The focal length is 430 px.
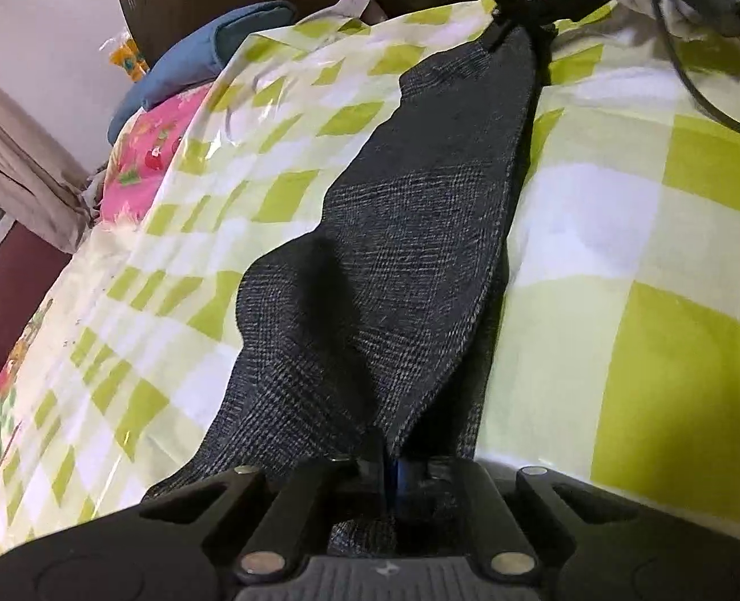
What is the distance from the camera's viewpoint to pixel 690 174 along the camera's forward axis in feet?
0.42

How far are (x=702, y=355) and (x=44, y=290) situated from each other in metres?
2.22

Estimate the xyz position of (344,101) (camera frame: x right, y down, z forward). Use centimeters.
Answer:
(-2.9, -21.7, 42.9)

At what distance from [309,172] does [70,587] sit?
35.3 cm

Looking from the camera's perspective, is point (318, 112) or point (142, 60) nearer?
point (318, 112)

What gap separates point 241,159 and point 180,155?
185mm

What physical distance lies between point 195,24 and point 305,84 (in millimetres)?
737

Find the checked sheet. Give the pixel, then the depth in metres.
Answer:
(669,262), 0.115 metres

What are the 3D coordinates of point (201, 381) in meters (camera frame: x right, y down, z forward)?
(-0.113, 0.053, 0.267)

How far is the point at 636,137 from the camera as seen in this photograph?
0.15m

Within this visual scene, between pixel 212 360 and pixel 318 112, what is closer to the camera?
pixel 212 360

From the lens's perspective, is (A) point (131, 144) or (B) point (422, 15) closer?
(B) point (422, 15)

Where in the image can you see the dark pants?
[423,216]

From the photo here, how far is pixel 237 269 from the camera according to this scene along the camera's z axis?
1.090ft

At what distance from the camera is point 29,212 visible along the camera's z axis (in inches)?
59.15

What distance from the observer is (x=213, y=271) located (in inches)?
14.24

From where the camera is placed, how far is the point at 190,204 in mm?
539

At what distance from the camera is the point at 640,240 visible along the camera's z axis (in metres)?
0.13

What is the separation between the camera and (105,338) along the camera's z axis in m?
0.44
